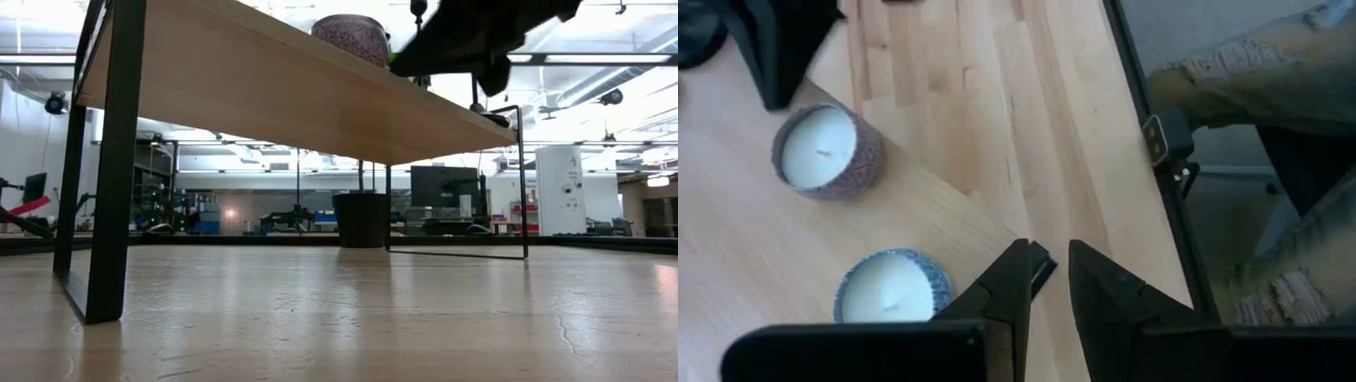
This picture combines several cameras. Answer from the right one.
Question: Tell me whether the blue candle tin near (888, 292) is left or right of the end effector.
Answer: Left.

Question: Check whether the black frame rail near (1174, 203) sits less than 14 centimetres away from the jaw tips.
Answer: No.

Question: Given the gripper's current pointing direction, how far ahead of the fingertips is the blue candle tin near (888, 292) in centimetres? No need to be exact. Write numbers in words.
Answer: Six centimetres.

